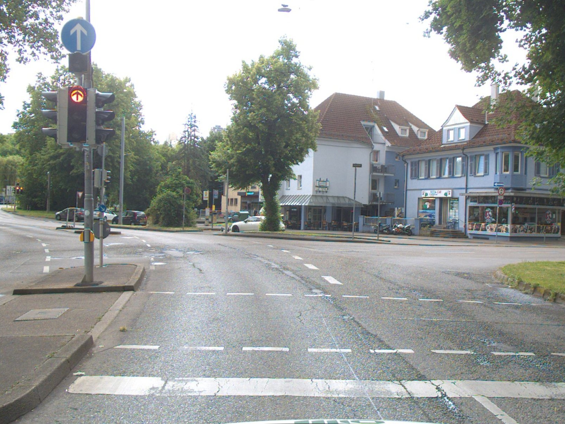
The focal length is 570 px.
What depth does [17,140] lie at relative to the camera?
81.6 meters

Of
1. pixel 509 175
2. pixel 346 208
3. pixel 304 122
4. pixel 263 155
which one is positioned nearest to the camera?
pixel 304 122

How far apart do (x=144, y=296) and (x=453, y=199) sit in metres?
42.6

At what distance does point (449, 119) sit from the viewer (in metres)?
49.6

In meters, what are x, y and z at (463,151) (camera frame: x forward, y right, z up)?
(47.29, 15.24, 4.85)

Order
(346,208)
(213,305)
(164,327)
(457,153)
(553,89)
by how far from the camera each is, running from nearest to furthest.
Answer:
1. (164,327)
2. (213,305)
3. (553,89)
4. (457,153)
5. (346,208)

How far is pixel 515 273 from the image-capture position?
14633 millimetres

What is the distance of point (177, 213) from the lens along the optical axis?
44.2 meters

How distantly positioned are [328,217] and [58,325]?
50.4 m

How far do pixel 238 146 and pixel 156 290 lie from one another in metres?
25.0

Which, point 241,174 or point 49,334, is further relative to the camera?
point 241,174

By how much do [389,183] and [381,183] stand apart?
907mm

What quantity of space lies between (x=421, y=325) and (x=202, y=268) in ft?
26.7

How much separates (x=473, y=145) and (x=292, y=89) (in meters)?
16.5

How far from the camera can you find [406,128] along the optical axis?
62115mm

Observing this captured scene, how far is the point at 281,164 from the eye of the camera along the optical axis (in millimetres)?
39311

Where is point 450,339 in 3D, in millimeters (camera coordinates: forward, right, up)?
(7010, 2086, -1507)

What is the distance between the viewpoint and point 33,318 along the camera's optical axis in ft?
25.5

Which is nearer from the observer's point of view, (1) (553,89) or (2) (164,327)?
(2) (164,327)

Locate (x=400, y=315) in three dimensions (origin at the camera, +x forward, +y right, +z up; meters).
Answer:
(8.51, 1.78, -1.48)

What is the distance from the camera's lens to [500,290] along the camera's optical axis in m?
12.0

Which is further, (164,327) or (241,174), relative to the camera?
(241,174)

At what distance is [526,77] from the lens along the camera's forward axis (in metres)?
16.2
